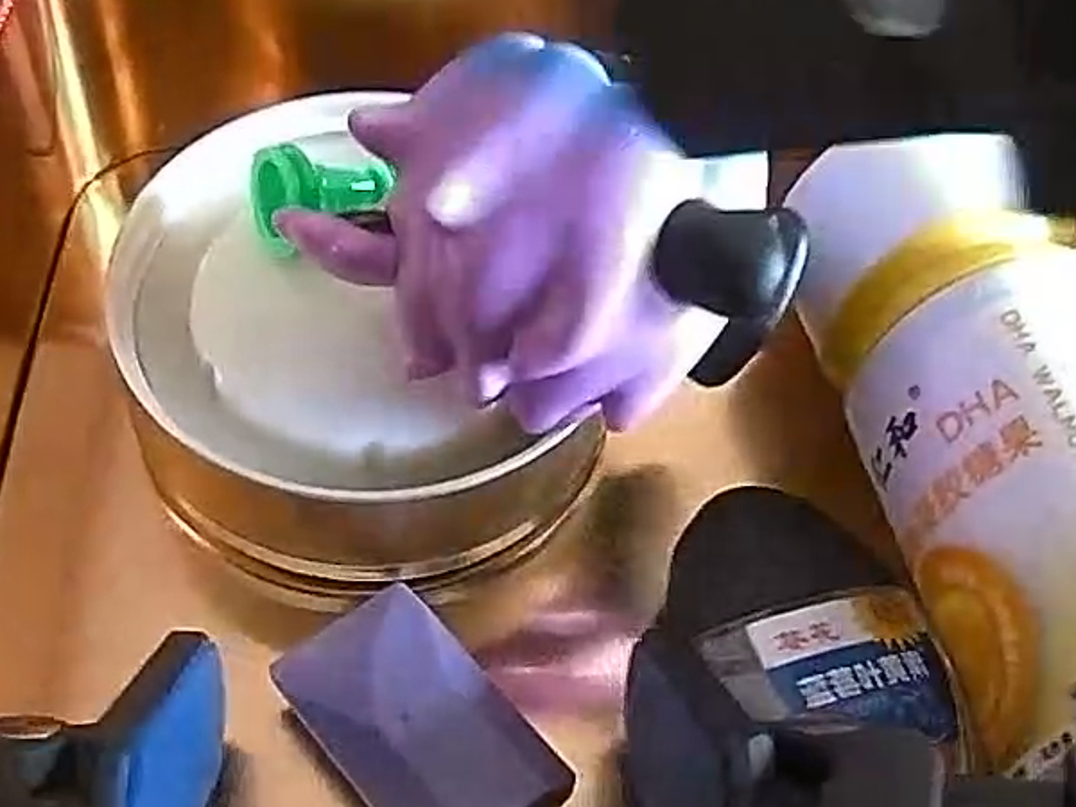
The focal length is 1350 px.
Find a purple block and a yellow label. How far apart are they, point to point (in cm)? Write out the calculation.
Purple block: at (425, 745), depth ≈ 15.8 cm
Yellow label: at (1071, 476), depth ≈ 14.5 cm
Offset in the image plane ≈ 8.3 cm
Depth offset = 15.8 − 14.5 = 1.3 cm
Straight-line distance = √(offset in the image plane² + depth offset²) = √(8.3² + 1.3²) = 8.4 cm
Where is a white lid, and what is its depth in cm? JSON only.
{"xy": [300, 386], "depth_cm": 18.0}
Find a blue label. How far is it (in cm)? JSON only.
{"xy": [802, 637], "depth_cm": 15.6}
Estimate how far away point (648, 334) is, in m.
0.15
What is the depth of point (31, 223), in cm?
20.4
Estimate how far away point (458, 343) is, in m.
0.15
